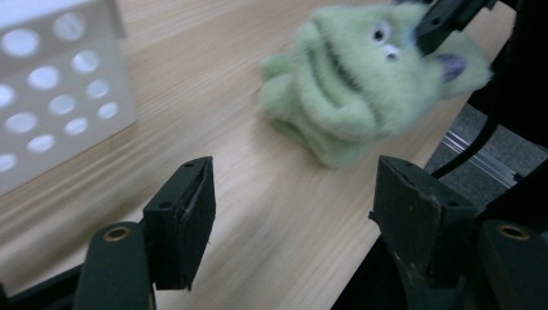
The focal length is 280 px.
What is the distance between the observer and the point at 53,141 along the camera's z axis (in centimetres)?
12.3

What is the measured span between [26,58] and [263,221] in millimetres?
113

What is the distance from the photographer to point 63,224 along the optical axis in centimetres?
12.5

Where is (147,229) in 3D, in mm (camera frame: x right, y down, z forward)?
(-30, 18, 66)

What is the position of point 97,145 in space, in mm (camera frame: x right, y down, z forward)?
(-93, -5, 147)

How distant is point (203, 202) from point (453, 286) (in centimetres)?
7.0

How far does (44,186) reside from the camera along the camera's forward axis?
0.430ft

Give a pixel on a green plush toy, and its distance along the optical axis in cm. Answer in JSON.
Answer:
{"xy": [349, 83], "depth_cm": 13.0}

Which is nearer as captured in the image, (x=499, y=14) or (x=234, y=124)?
(x=234, y=124)

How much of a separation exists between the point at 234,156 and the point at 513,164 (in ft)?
4.530

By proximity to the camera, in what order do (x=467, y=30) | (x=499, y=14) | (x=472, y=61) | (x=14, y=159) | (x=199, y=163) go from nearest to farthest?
(x=199, y=163) < (x=14, y=159) < (x=472, y=61) < (x=467, y=30) < (x=499, y=14)

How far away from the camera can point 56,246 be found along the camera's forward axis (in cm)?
12.0

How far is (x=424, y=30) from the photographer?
12.1 cm

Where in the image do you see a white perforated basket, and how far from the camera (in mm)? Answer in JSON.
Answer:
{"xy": [58, 78], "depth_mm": 104}

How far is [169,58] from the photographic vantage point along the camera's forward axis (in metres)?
0.189

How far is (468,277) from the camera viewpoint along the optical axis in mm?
64

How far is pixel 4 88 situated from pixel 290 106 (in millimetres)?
116

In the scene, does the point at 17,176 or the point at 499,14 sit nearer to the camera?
the point at 17,176

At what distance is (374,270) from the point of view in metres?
0.221
